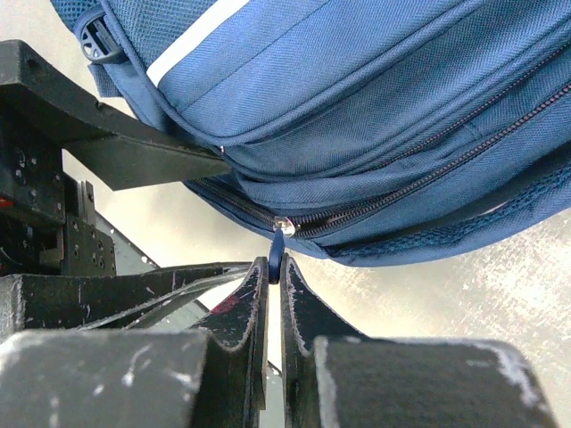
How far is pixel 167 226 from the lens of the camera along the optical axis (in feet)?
0.98

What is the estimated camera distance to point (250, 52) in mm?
163

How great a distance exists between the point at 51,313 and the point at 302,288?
0.08 meters

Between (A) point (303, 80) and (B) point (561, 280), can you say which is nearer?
(A) point (303, 80)

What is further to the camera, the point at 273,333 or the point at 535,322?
the point at 535,322

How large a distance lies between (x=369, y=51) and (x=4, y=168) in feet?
0.49

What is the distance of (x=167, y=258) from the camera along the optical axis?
11.91 inches

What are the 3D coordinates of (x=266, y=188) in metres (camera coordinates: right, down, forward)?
(-0.010, -0.015, 0.188)

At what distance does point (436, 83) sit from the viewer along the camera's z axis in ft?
0.50

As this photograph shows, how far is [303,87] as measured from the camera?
157mm

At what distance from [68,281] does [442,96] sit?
16.9 centimetres

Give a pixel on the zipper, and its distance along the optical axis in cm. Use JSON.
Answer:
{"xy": [382, 201], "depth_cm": 17.6}

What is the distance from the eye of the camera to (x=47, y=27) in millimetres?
335

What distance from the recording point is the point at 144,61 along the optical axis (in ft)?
0.60

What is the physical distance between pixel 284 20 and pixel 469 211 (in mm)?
130

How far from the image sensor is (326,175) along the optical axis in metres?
0.18

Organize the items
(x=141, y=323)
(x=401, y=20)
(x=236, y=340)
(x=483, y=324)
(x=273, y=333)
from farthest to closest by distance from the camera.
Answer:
(x=483, y=324) → (x=141, y=323) → (x=401, y=20) → (x=273, y=333) → (x=236, y=340)

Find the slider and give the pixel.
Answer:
(285,226)

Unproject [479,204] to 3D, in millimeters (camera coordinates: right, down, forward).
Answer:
(99, -6, 177)
